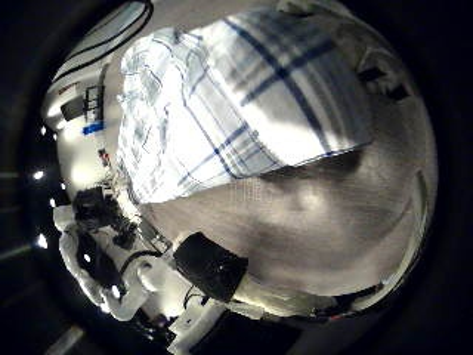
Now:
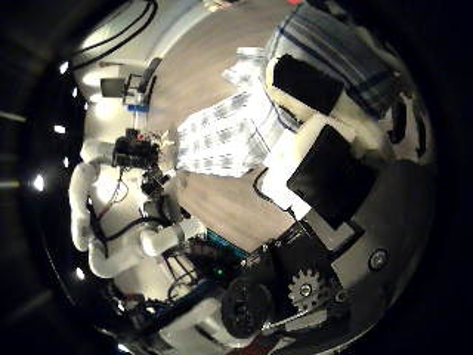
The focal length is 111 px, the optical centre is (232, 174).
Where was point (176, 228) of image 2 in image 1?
[166, 258]
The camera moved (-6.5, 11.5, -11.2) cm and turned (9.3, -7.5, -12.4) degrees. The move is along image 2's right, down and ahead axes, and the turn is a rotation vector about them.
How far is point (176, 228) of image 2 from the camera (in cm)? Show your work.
In image 1: (166, 258)
Lens distortion: too large to triangulate
Depth ≈ 47.7 cm
